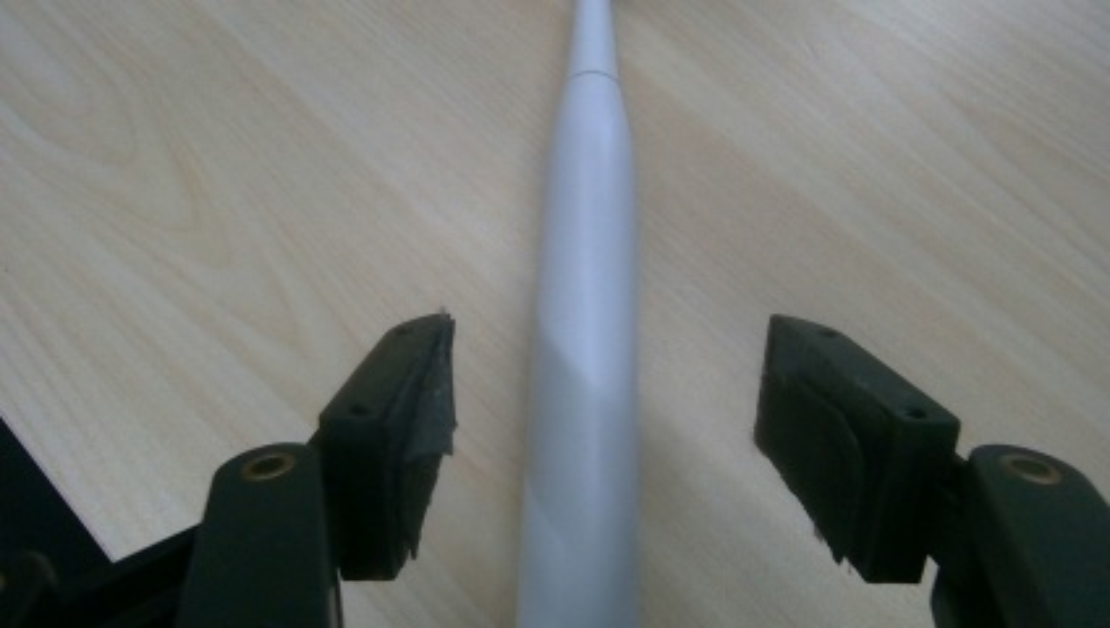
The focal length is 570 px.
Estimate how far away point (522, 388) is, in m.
0.146
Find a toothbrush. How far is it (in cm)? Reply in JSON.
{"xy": [579, 584], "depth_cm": 11.6}
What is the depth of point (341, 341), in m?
0.149
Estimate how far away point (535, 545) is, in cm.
12.1
